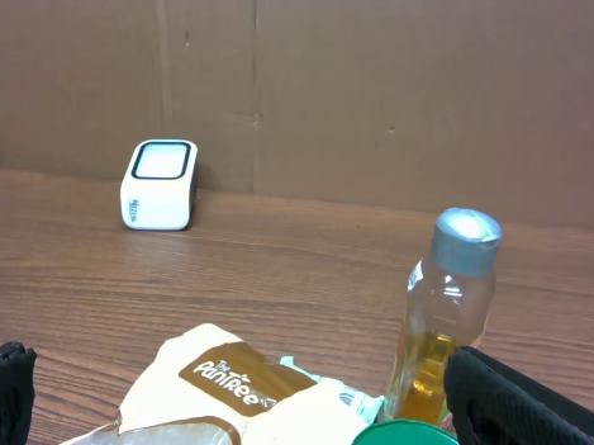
<question>If x runs from the photo's left edge rightward, is the white barcode scanner's x minus the bottle located at (451, 282)'s x positive?</question>
<answer>No.</answer>
<question>Is it wrong to say that the white barcode scanner sits right of the bottle located at (451, 282) from the camera's point of view?</question>
<answer>Yes.</answer>
<question>Leaving out the nearer of the white barcode scanner and the bottle located at (451, 282) to the camera, is the bottle located at (451, 282) the one left?</question>
<answer>No.</answer>
<question>With two side-by-side cameras at this spot, which would have the smaller pixel offset between views: the bottle located at (451, 282) or the white barcode scanner?</question>
<answer>The white barcode scanner.</answer>
